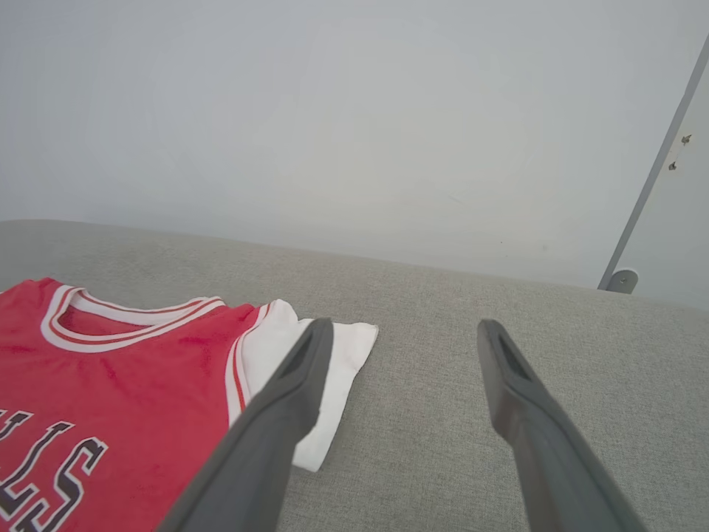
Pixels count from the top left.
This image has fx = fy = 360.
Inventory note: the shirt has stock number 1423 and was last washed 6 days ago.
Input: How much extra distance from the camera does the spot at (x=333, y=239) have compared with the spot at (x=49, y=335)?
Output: Approximately 30.0 centimeters
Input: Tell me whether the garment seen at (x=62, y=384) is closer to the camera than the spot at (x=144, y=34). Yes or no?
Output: Yes
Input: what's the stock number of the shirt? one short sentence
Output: The shirt's stock number is 1423.
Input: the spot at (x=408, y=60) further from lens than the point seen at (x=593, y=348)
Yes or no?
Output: Yes
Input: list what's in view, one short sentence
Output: A red and white shirt on a grey surface, a pale wall behind it, and two grey gripper fingers in front.
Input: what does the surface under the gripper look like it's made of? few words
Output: Grey woven fabric, by the look of it.
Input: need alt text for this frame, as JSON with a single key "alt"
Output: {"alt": "Two gripper fingers over a grey surface, with a red and white lettered shirt lying at the left."}
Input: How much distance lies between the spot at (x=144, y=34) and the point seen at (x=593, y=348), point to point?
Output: Approximately 66.1 centimeters
